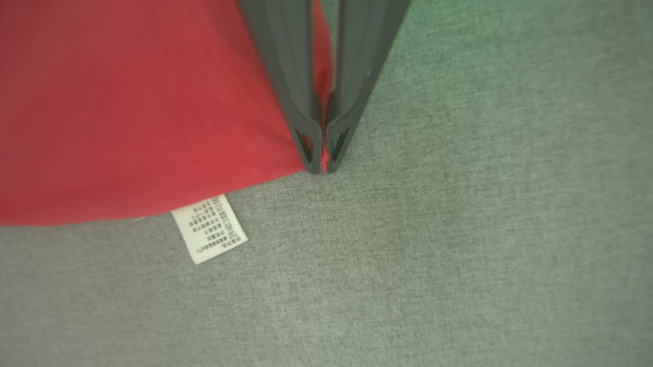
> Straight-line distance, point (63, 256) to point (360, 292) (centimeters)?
14.5 cm
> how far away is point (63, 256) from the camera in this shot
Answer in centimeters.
11.6 cm
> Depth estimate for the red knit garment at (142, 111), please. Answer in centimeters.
9.8 cm
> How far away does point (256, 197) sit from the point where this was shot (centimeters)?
10.0 cm
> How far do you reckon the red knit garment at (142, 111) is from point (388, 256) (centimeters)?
11.4 cm
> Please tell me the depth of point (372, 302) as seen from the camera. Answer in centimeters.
9.9 cm
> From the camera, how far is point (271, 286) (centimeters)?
10.3 cm
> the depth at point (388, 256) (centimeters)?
9.6 cm
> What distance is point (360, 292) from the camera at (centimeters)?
9.9 cm
